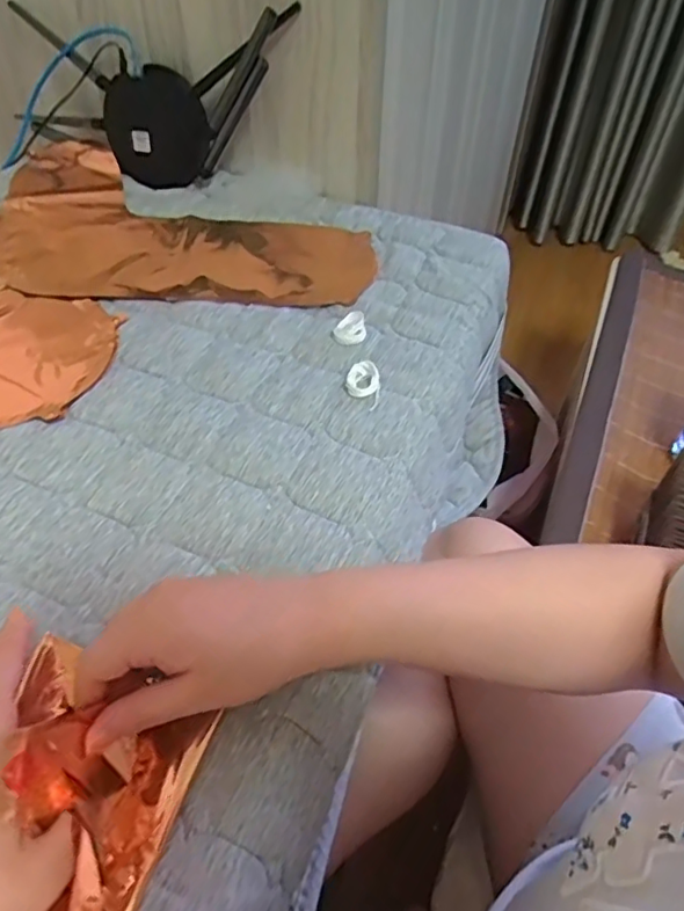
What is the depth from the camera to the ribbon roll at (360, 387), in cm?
51.9
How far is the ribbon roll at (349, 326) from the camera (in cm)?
55.3
